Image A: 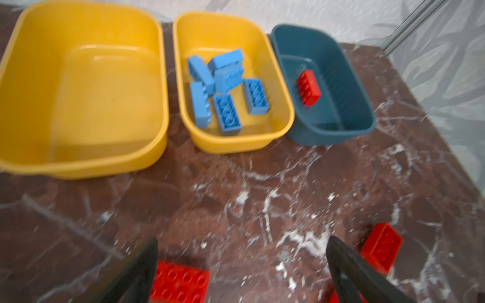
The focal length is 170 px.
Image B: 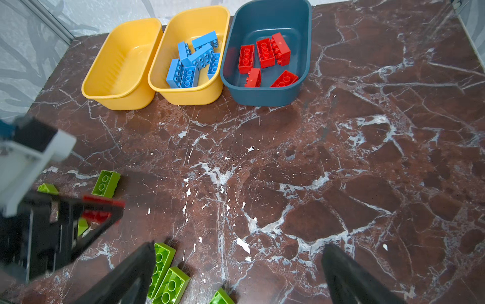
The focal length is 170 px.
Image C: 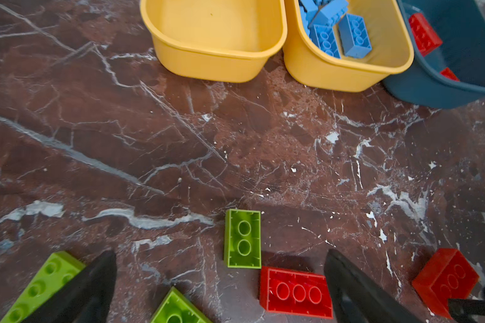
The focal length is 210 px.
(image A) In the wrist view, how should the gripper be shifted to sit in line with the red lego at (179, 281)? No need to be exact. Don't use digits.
seven centimetres to the left and twelve centimetres down
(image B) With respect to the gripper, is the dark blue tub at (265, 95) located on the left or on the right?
right
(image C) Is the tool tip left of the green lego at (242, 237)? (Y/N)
Y
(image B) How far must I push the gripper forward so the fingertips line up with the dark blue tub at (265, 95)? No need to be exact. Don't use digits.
twenty-seven centimetres
